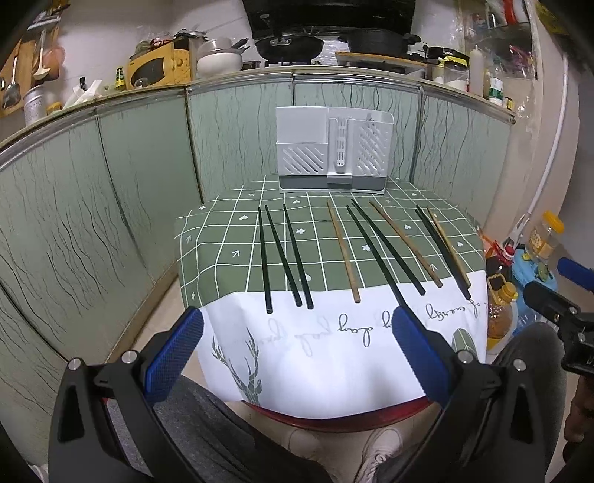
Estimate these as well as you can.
**Please estimate how far point (x=123, y=107) lies from point (x=264, y=169). Measure in mm. Use a full sentence.**
Point (x=264, y=169) lies at a distance from point (x=123, y=107) of about 599 mm.

**Please estimate how far point (x=255, y=307) lies from point (x=152, y=363). Measure in mm. Use a full sentence.**
Point (x=152, y=363) lies at a distance from point (x=255, y=307) of about 189 mm.

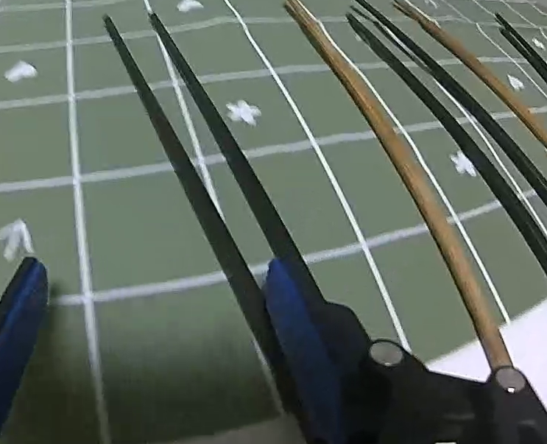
**Please estimate how far point (x=327, y=87) lies from point (x=486, y=30). Measure in mm. Use a full sentence.**
Point (x=486, y=30) lies at a distance from point (x=327, y=87) of about 189 mm.

**Please estimate how far point (x=21, y=316) lies from point (x=240, y=38). Measure in mm. Use a full sentence.**
Point (x=240, y=38) lies at a distance from point (x=21, y=316) of about 189 mm.

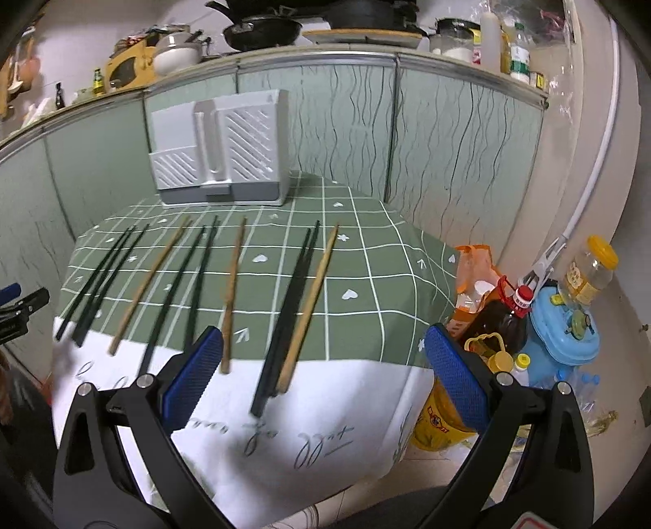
**Please estimate how far point (x=426, y=178) lies from point (x=226, y=117). Measure in mm. Use a full sentence.**
Point (x=226, y=117) lies at a distance from point (x=426, y=178) of about 530 mm.

**Please estimate how far point (x=289, y=401) lies from point (x=222, y=192). Measure in mm. Use a full sentence.**
Point (x=222, y=192) lies at a distance from point (x=289, y=401) of about 328 mm.

